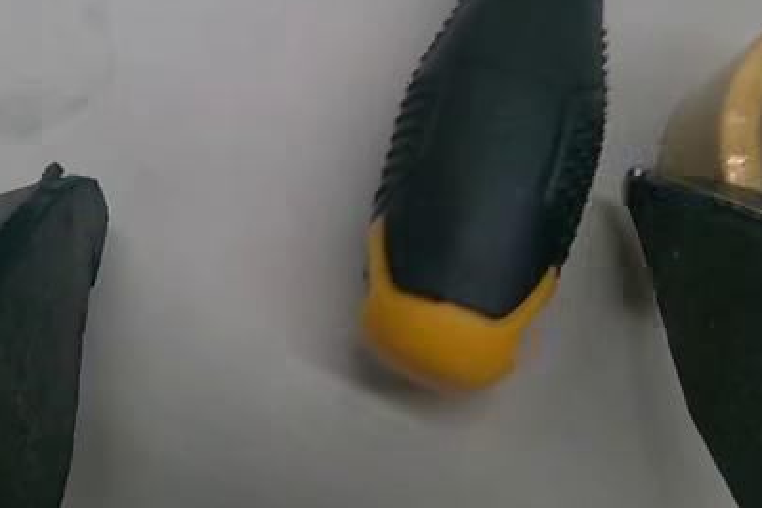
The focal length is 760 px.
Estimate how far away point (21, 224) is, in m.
0.074
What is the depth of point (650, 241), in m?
0.092
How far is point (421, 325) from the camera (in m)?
0.083
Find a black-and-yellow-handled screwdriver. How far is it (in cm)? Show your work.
Position in the image: (495, 138)
Edges: (446, 27), (604, 71)
Apparent size = sqrt((604 - 446)**2 + (71 - 27)**2) = 164 px
Physical size ~ 2.0 cm
Distance from the camera = focal length * physical size / apparent size = 760 * 2.0 / 164 = 9.3 cm
